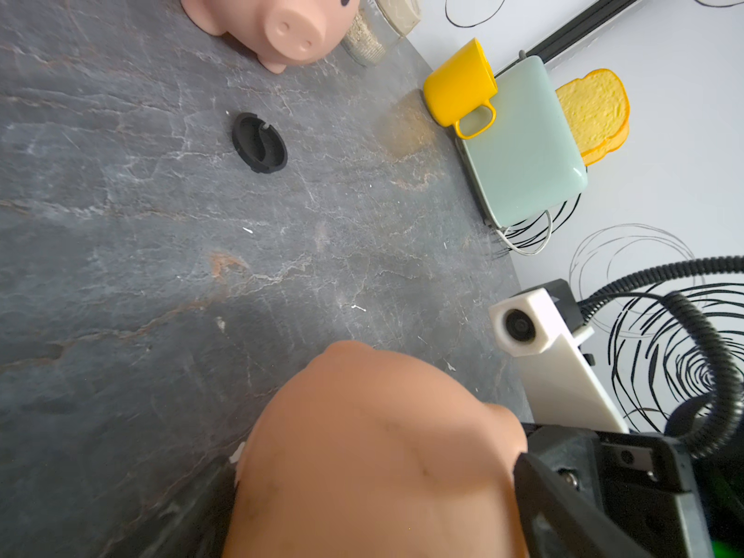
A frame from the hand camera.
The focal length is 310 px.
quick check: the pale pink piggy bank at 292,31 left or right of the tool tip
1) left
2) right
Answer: 1)
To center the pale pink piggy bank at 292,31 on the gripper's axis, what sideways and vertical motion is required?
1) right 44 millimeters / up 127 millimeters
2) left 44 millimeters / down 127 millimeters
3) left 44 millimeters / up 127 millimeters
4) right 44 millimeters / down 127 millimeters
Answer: 3)
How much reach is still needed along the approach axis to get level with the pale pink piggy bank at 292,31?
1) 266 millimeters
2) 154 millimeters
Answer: 2)
